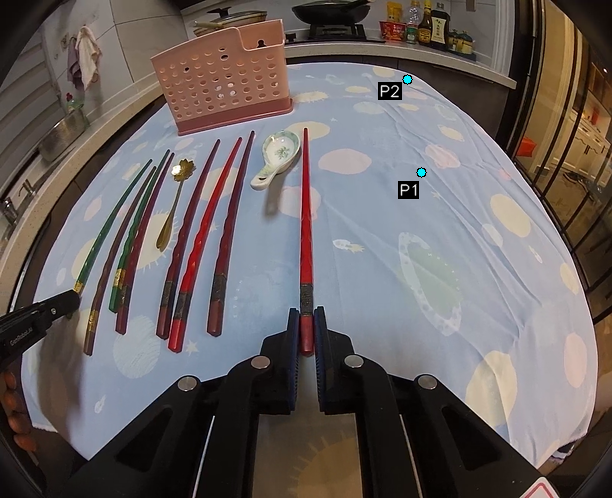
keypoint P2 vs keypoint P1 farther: keypoint P2
